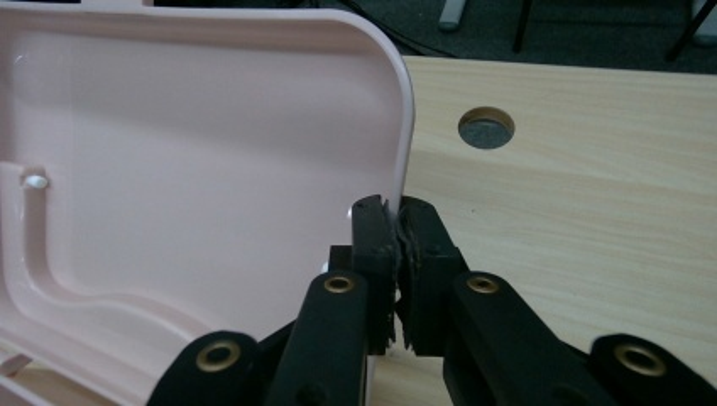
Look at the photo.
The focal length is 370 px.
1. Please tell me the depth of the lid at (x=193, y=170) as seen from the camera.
18.8 centimetres
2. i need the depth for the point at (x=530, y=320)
6.2 centimetres
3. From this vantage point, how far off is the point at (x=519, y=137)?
32.0 centimetres
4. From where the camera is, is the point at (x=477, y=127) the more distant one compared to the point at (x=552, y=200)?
yep
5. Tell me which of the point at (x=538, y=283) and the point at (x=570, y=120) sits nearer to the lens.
the point at (x=538, y=283)
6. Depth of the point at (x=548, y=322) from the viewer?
25.1 centimetres
